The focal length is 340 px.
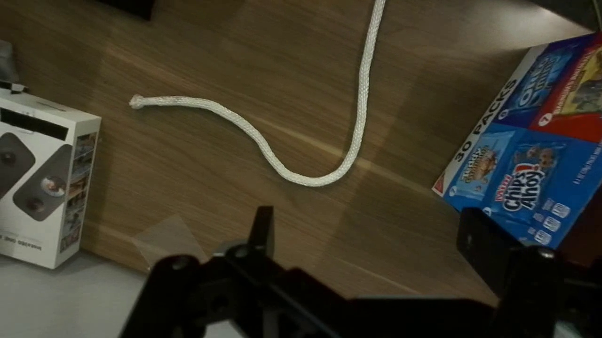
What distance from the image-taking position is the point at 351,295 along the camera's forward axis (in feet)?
1.893

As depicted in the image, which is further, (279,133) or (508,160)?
(279,133)

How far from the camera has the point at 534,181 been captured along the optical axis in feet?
1.114

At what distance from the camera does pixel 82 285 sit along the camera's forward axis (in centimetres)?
53.3

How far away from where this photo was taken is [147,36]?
48.2 cm

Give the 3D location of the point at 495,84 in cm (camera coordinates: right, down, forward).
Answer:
(27.0, -12.2, 48.3)

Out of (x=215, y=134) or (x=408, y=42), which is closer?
(x=408, y=42)

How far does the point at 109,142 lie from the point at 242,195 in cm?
21.7

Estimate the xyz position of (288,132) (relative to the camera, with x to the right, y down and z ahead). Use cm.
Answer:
(-2.1, -5.7, 51.0)

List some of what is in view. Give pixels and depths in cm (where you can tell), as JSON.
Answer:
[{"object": "table", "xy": [211, 155], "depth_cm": 52.3}, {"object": "rope", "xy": [311, 181]}]

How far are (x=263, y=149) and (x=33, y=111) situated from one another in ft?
1.011

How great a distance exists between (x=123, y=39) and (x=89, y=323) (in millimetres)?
403

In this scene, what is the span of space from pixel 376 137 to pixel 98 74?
414 mm

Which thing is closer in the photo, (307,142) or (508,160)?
(508,160)

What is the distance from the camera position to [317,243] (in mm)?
553

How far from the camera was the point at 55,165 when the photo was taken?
0.480 metres

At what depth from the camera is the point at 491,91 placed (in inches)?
19.13

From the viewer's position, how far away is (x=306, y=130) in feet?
1.667
